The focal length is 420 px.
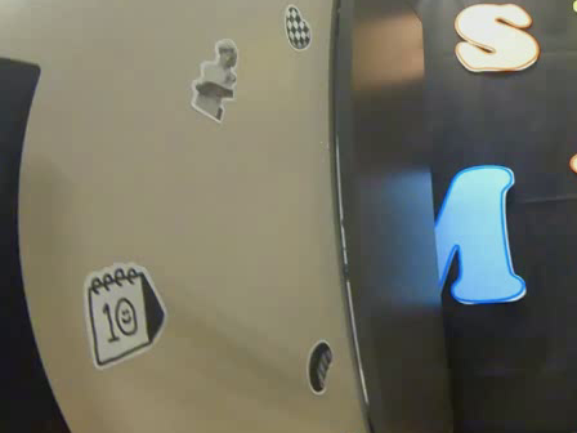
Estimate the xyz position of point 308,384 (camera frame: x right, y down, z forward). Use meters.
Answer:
(0.007, 0.142, 0.290)

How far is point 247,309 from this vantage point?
0.823 ft

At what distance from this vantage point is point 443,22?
2.824 ft

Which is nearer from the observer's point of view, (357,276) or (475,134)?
(357,276)

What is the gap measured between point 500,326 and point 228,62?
29.35 inches

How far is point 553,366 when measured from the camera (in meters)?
0.645

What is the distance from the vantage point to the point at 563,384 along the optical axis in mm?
629

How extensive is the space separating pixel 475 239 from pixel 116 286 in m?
0.735

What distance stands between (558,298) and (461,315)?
0.673 feet

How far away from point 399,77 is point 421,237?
0.264 metres

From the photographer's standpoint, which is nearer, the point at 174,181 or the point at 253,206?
the point at 174,181

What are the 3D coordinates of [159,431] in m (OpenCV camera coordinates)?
(-0.073, 0.105, 0.167)

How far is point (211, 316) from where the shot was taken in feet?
0.730

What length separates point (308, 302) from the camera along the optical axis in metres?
0.313

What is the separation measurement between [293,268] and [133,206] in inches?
5.81

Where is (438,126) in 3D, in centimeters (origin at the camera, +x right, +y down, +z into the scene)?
(30.8, -22.7, 82.9)

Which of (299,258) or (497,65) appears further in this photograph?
(497,65)

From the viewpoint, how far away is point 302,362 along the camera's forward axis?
0.946 ft

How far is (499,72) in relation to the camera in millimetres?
782

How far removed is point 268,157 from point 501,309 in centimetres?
65.7

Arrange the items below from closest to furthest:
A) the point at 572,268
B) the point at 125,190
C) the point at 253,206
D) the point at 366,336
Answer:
the point at 125,190 → the point at 253,206 → the point at 366,336 → the point at 572,268

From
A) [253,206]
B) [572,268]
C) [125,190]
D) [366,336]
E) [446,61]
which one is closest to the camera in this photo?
[125,190]

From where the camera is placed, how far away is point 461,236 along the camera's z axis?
0.766 meters
